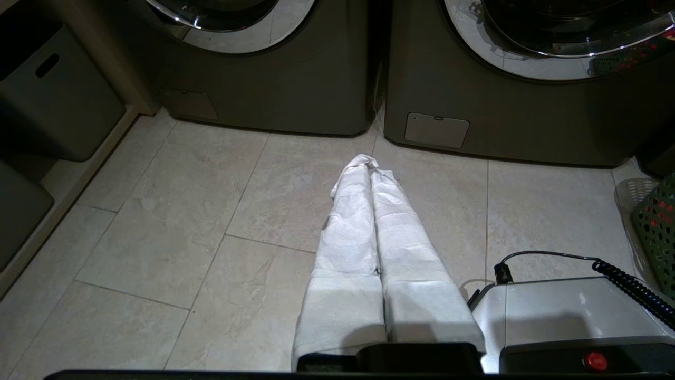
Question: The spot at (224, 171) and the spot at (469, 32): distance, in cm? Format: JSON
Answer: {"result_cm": 77.3}

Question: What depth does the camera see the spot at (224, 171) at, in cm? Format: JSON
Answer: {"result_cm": 107.6}

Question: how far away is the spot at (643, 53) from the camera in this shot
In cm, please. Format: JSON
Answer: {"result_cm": 68.1}

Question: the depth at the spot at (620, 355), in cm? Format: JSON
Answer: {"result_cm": 51.1}

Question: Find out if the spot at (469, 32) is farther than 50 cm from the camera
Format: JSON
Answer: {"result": true}

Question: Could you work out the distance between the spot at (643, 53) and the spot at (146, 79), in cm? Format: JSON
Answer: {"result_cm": 129.6}

